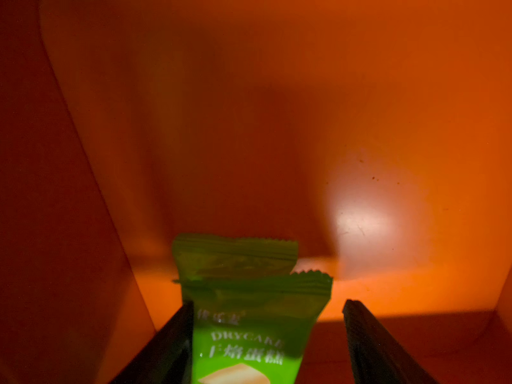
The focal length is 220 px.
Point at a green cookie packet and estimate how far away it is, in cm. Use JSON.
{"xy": [260, 335], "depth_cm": 7.7}
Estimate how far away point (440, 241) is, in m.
0.100
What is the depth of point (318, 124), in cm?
8.2
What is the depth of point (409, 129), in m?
0.082
